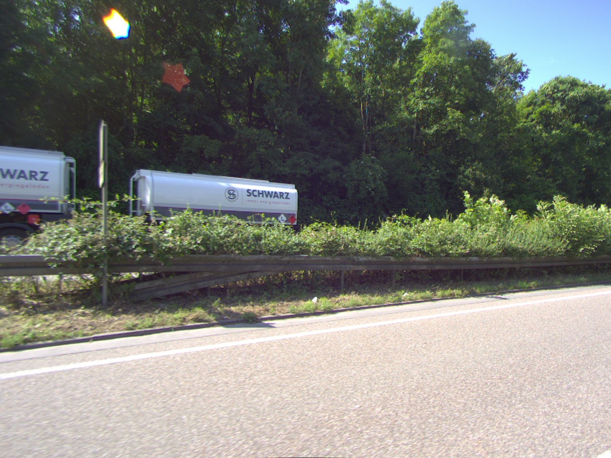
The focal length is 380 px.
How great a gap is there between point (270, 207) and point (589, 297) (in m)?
10.7

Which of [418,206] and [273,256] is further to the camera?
[418,206]

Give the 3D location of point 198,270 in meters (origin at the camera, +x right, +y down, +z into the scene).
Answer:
(-1.97, 0.72, 6.95)

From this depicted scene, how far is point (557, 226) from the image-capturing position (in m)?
12.2

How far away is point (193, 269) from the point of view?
696cm

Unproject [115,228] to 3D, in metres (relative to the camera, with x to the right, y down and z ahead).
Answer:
(-3.21, -0.01, 6.37)

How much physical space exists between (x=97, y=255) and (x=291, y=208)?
10205 millimetres

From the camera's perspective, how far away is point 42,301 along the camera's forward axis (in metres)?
5.80

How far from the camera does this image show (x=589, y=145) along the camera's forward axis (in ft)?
164

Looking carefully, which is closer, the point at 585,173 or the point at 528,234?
the point at 528,234

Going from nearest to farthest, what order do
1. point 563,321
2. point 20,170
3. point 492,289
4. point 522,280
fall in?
point 563,321
point 492,289
point 522,280
point 20,170

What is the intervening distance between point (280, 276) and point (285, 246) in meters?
0.76

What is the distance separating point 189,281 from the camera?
693cm

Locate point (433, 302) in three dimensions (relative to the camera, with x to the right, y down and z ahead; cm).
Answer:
(265, 146, 776)

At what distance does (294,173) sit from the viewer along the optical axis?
30.2 meters

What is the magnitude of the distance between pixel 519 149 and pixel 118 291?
53.2 metres

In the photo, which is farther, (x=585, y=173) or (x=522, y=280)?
(x=585, y=173)

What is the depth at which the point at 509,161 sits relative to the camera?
4250 centimetres

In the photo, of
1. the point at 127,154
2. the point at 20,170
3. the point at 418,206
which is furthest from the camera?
the point at 418,206

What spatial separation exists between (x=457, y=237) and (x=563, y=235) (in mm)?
5012

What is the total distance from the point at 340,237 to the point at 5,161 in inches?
399

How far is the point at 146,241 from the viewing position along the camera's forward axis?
6.26m

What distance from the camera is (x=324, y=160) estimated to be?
26.3 meters
